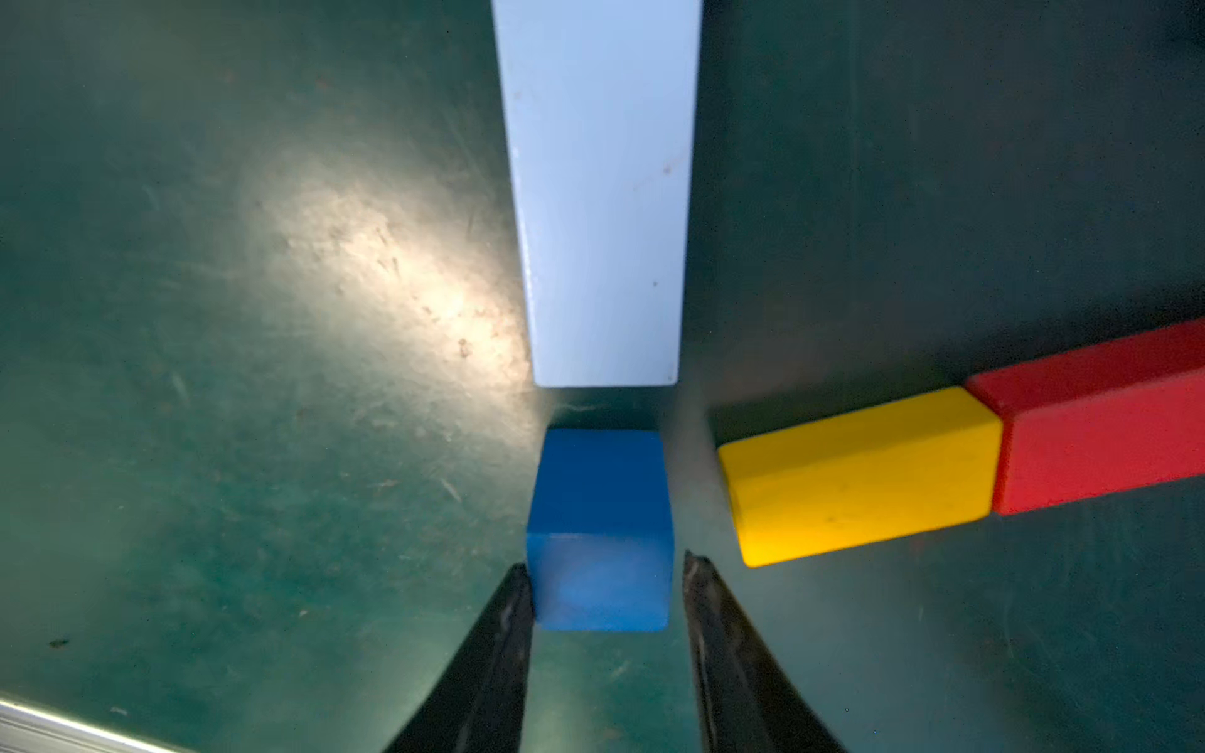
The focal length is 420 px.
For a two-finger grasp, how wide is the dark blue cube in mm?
28mm

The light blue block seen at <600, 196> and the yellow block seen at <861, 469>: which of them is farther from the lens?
the yellow block

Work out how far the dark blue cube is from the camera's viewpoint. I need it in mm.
87mm

